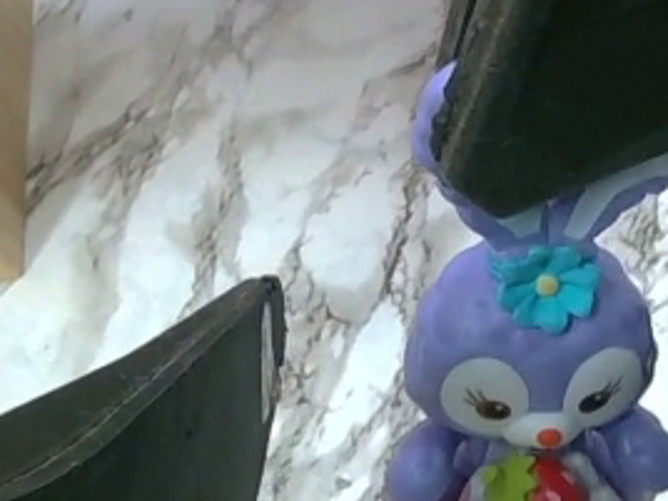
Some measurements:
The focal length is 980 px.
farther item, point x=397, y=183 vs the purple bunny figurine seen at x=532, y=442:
Point x=397, y=183.
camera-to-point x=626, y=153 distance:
0.10 m.
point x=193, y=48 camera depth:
0.56 m.
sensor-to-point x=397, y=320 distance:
0.47 m.
